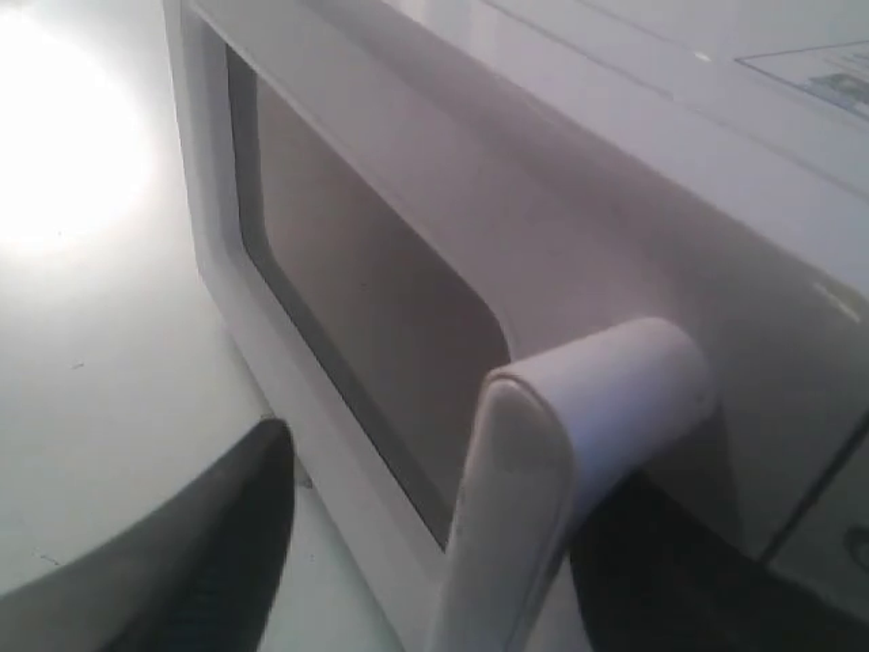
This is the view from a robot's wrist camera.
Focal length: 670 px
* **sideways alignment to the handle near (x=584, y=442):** Right by 0.02 m
